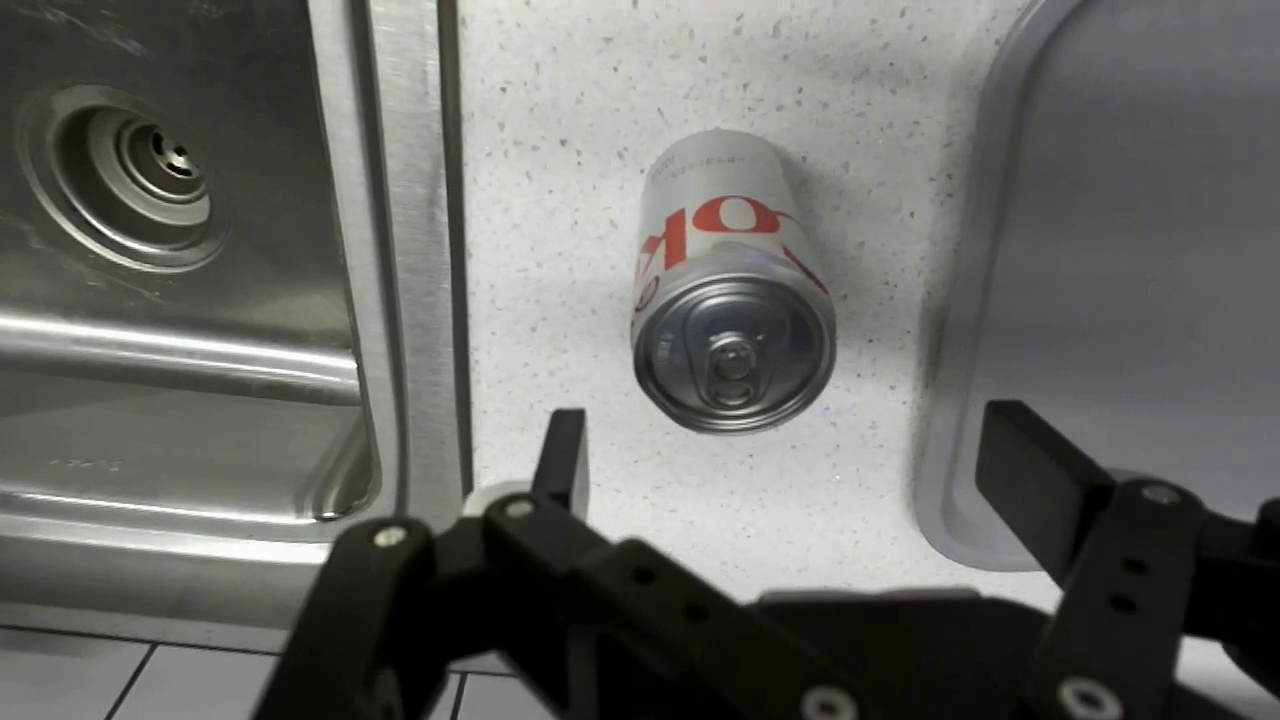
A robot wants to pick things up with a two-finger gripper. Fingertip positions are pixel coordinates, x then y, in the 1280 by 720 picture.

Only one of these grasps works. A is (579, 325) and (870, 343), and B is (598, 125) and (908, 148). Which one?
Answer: A

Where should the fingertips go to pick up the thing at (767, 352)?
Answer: [[604, 313], [860, 285]]

